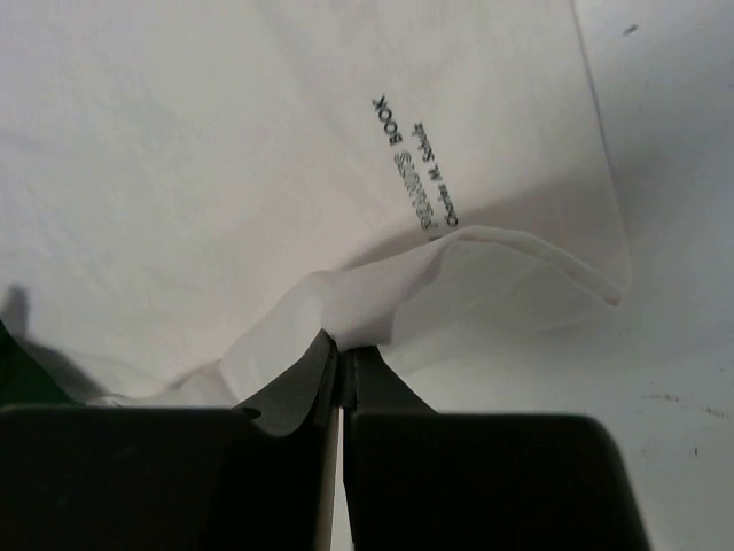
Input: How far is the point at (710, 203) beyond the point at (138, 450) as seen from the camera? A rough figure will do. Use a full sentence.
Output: The extra depth of the point at (710, 203) over the point at (138, 450) is 5 inches.
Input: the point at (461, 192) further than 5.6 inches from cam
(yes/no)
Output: Yes
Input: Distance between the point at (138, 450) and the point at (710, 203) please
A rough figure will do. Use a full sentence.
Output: The actual distance between the point at (138, 450) and the point at (710, 203) is close to 8 inches.
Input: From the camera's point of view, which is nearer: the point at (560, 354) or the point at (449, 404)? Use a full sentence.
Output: Looking at the point at (560, 354) and the point at (449, 404), what sits nearer the lens is the point at (560, 354).
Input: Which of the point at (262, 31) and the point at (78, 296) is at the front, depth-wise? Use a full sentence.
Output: The point at (262, 31) and the point at (78, 296) differ in depth, and the closer of them is the point at (262, 31).
